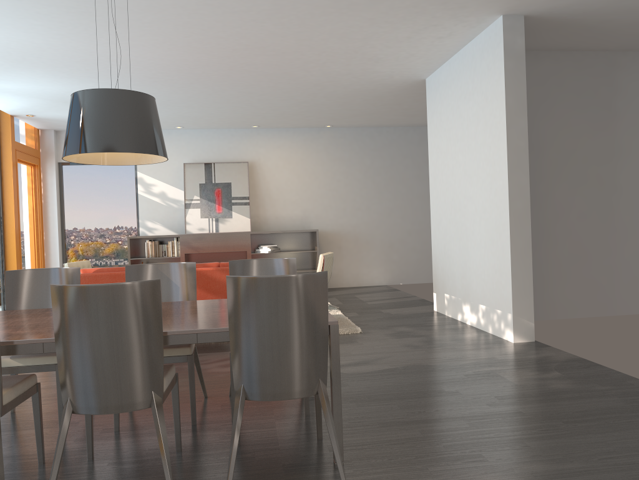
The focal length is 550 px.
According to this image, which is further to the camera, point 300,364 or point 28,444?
point 28,444

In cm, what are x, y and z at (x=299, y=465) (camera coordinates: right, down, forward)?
(-10, 114, 274)

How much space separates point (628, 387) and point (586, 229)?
3.16m

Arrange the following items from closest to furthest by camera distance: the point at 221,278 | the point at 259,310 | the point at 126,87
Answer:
the point at 259,310, the point at 221,278, the point at 126,87

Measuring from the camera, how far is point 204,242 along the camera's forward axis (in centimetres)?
989

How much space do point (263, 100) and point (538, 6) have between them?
4.36m

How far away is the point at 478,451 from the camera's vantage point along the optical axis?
282 centimetres

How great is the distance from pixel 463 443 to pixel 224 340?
4.54 feet

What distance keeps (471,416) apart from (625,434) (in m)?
0.82

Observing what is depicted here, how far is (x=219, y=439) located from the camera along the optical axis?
312 cm

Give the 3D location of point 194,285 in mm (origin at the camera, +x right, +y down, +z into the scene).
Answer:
(-867, 351, 3833)

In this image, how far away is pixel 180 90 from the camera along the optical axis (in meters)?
7.62

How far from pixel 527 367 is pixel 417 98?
17.4 feet

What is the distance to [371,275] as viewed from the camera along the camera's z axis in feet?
36.1

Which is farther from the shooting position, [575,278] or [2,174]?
[2,174]

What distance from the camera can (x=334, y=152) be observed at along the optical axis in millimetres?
10891

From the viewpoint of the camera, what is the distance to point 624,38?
6.13 meters

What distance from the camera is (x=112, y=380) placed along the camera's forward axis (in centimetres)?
242

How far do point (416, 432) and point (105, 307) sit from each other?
1.83 meters

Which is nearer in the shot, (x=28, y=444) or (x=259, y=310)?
(x=259, y=310)

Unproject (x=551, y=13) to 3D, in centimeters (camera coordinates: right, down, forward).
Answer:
(222, -212, 531)

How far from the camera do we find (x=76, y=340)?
7.83 feet

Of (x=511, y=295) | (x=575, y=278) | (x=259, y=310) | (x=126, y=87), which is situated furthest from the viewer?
(x=126, y=87)
